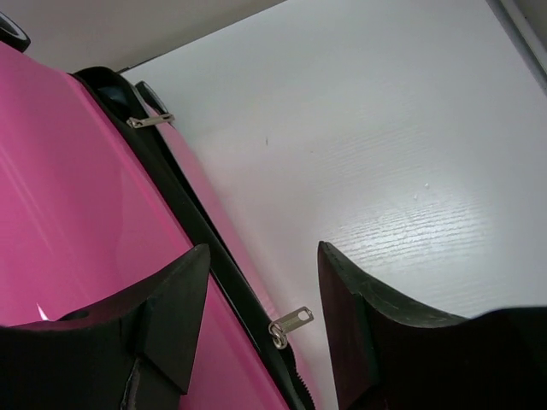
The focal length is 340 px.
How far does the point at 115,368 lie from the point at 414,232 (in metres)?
0.287

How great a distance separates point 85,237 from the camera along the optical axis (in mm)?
174

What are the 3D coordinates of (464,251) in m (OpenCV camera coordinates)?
(0.161, 0.038, 0.286)

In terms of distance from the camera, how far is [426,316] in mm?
70

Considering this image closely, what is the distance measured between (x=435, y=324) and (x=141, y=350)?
0.061 m

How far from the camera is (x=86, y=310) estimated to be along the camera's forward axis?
8.1 cm

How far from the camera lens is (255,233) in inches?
13.97

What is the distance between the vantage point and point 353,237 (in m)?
0.321

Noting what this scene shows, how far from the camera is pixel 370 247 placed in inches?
12.28

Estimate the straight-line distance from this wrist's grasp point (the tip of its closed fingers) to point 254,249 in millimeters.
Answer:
202

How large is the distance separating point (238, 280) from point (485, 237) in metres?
0.213

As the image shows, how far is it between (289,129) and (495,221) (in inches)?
8.80

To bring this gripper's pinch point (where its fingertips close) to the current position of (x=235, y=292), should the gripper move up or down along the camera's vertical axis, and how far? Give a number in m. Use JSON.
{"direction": "down", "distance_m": 0.034}

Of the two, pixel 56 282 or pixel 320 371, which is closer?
pixel 56 282

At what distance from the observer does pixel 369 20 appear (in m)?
0.407

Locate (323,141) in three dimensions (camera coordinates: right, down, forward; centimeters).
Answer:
(5.2, -7.2, 36.7)

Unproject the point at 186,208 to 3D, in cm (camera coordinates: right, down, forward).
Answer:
(-6.2, 0.1, 23.7)

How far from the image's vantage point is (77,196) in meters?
0.185

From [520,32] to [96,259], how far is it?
1.424 feet

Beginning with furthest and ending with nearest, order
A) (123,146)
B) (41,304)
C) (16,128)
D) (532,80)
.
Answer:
(532,80) → (123,146) → (16,128) → (41,304)

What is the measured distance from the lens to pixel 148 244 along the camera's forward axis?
19.7 cm

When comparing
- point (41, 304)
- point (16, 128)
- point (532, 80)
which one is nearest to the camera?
point (41, 304)

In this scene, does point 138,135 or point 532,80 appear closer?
point 138,135

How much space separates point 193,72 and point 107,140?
28.0 centimetres

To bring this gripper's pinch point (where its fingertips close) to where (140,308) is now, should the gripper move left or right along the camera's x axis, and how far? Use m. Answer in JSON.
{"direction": "left", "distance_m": 0.027}

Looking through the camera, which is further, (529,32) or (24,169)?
(529,32)

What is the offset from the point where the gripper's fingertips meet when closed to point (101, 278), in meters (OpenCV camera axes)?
(-0.081, 0.016, 0.017)
